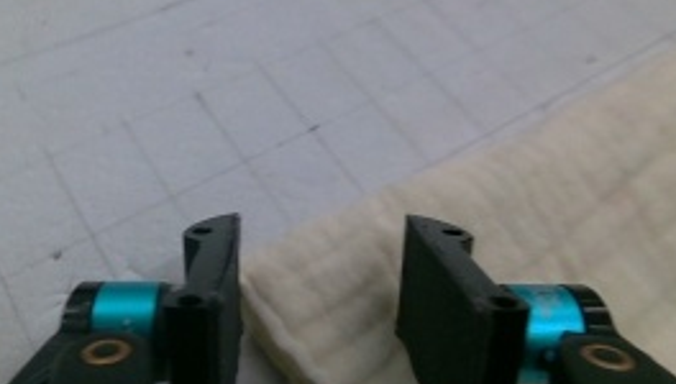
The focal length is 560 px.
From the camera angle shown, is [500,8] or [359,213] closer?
[359,213]

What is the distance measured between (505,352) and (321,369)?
37 millimetres

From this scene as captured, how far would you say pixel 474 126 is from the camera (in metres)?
0.152

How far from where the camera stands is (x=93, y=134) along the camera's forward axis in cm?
12.8

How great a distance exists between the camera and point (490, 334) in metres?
0.070

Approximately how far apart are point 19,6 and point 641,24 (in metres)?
0.185

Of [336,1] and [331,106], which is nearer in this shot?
[331,106]

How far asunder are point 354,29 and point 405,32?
0.049 feet

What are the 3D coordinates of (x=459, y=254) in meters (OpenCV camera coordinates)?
(0.018, 0.010, 0.087)

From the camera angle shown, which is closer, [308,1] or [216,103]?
[216,103]

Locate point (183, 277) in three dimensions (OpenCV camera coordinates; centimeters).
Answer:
(-3.3, 1.8, 11.3)

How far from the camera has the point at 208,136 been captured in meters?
0.134

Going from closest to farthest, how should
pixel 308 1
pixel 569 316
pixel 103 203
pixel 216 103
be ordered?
pixel 569 316, pixel 103 203, pixel 216 103, pixel 308 1

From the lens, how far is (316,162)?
13.6 centimetres

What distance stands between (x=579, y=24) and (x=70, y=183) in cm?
15.6

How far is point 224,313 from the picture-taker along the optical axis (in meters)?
0.073

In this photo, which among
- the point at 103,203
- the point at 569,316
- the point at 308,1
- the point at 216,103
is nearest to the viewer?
the point at 569,316

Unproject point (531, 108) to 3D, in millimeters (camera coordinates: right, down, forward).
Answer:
(51, -22, 160)

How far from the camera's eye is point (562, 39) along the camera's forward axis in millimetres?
178

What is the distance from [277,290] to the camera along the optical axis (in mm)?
98

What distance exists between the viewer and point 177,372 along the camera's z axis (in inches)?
2.70

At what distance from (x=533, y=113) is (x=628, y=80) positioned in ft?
0.118

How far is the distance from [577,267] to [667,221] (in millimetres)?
31
